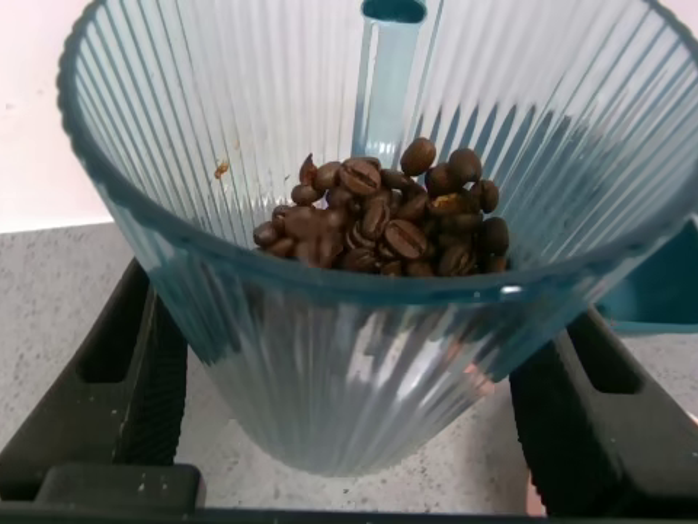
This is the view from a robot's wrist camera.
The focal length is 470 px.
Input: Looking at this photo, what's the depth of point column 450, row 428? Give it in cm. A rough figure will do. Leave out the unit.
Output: 36
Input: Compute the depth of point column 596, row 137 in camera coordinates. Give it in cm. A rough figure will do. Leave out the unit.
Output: 9
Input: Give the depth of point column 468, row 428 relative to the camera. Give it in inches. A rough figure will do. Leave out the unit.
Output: 14
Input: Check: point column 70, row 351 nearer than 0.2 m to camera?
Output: No.
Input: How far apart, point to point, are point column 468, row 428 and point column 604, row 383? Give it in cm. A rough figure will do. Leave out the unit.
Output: 30
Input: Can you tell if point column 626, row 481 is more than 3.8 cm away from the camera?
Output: Yes.
